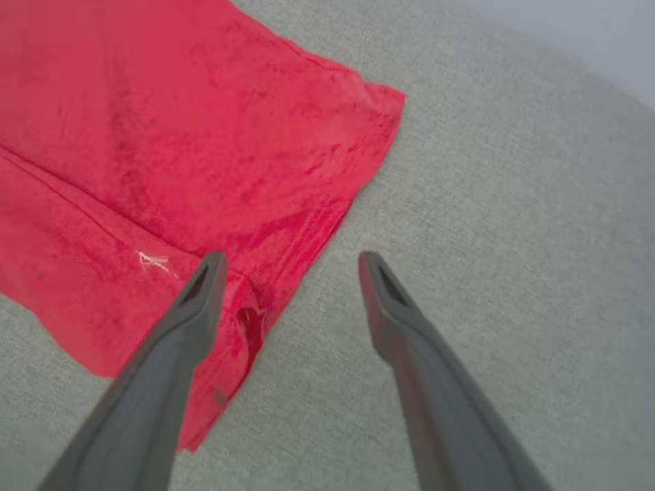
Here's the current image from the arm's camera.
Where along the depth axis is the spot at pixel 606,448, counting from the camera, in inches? 8.7 inches
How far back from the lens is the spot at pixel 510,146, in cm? 25.1 centimeters
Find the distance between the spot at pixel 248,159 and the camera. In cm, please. 20.4 centimeters
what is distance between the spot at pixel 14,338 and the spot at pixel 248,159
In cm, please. 17.2 centimeters
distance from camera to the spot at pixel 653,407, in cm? 23.3 centimeters
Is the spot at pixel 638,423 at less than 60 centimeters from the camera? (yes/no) Yes
